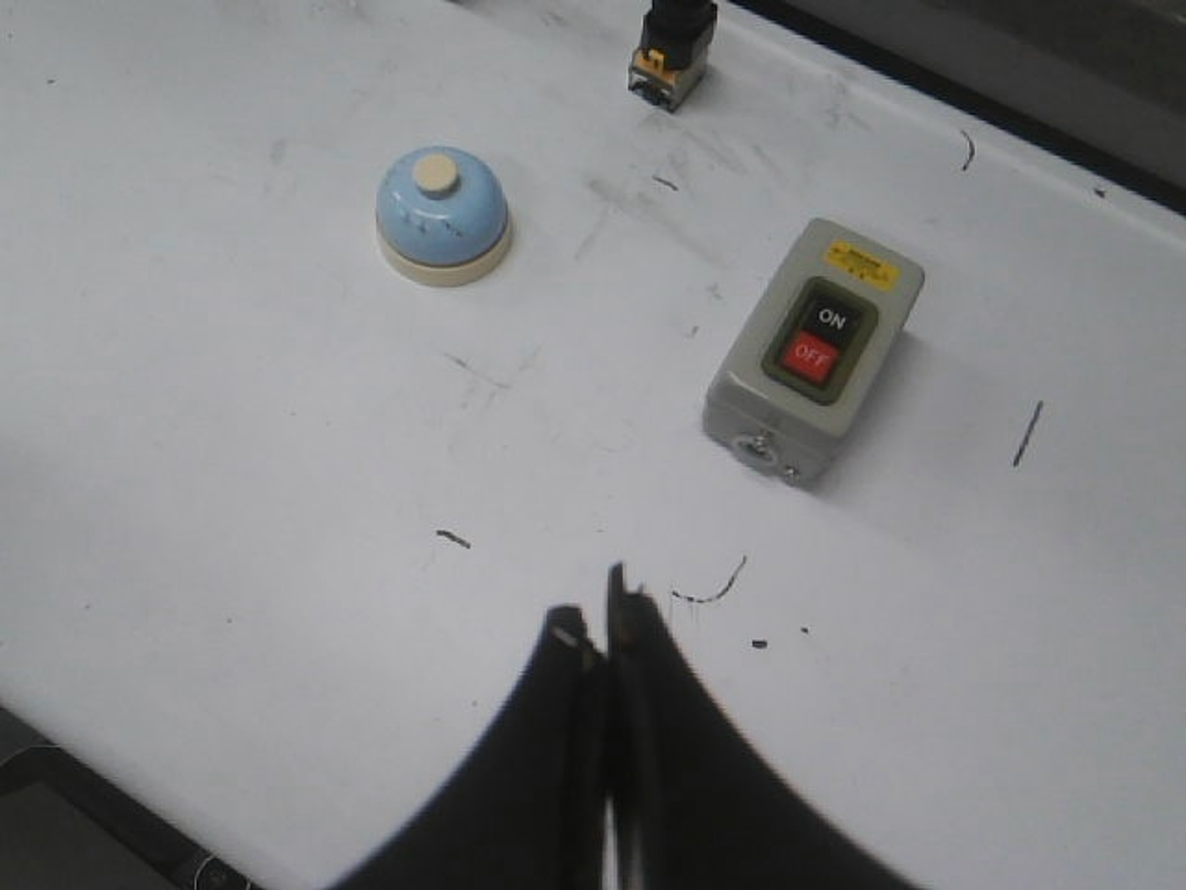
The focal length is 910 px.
Prompt: I'd like the real length of the grey switch box, please. Answer in centimeters. Answer in JSON.
Response: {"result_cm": 10.7}

Prompt: the depth at the grey switch box? Answer in centimeters. Answer in JSON.
Response: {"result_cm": 35.6}

Prompt: gripper aperture needed for the grey switch box? Answer in centimeters. Answer in JSON.
Response: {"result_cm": 5.5}

